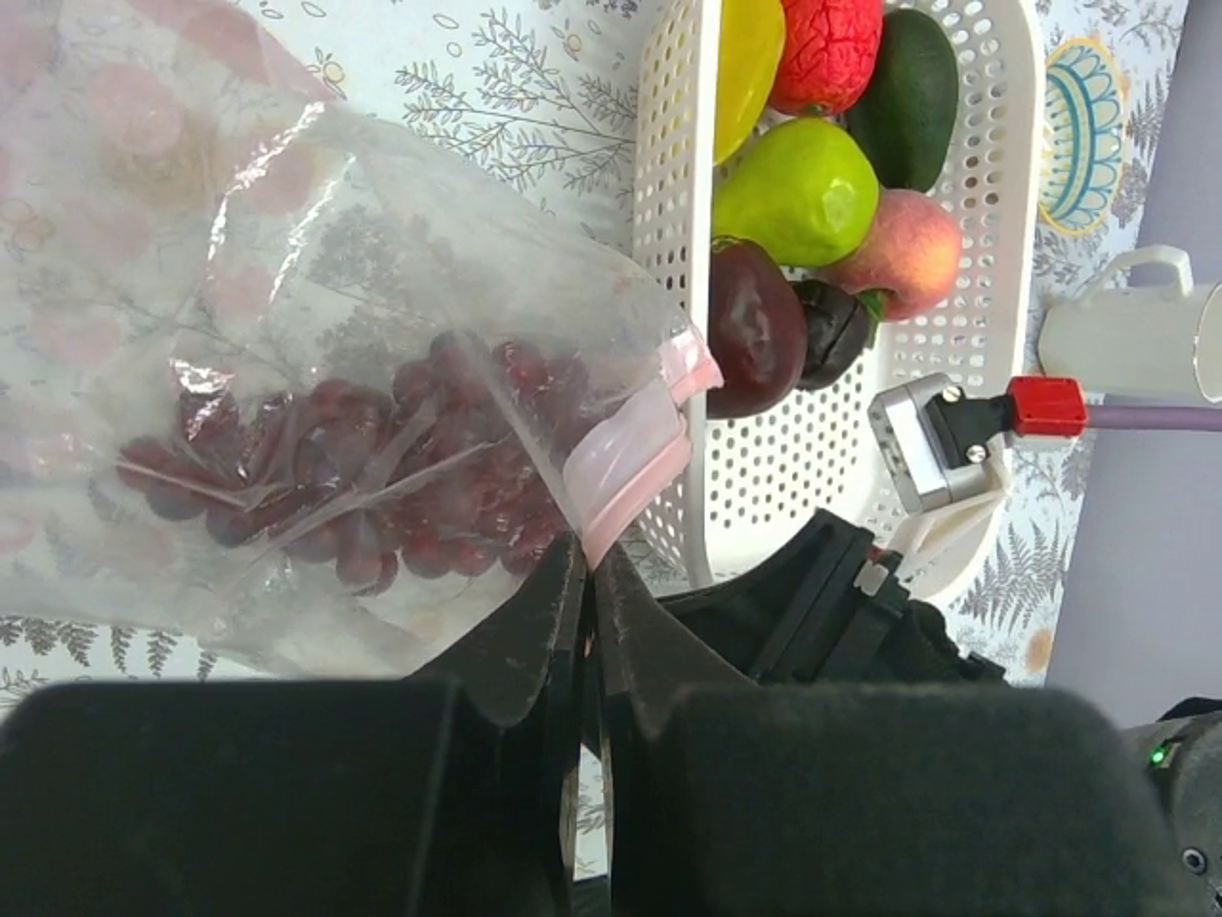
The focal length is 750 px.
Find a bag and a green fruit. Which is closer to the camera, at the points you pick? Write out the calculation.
Bag: pixel (319, 381), depth ~ 27.0 cm
Green fruit: pixel (799, 195), depth ~ 36.0 cm
Compare the depths: 27.0 < 36.0
Closer to the camera: bag
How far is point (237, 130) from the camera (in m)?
0.274
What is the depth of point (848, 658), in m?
0.208
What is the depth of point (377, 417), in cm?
26.3
